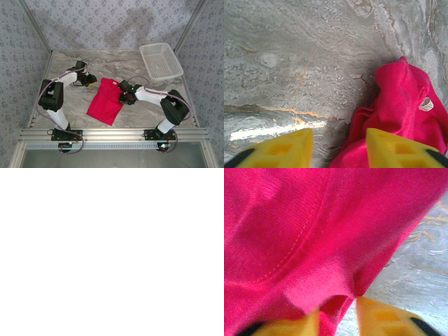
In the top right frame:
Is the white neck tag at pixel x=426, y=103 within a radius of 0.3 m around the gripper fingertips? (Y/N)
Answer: Y.
